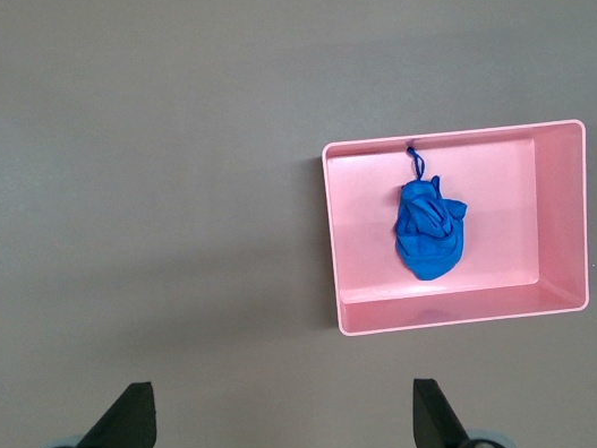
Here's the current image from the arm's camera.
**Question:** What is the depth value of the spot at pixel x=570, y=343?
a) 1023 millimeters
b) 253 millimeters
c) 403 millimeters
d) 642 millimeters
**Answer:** d

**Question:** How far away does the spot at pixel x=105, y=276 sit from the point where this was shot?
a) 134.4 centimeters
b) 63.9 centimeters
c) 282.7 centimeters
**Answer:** b

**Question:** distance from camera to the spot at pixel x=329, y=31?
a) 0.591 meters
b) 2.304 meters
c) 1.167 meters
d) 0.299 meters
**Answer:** a

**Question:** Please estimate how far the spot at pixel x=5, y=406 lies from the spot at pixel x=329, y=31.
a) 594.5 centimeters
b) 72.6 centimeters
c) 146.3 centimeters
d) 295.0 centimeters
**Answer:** b

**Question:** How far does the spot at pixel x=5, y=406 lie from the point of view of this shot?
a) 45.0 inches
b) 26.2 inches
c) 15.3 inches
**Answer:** b

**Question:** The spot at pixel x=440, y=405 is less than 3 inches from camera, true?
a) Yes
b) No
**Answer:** b

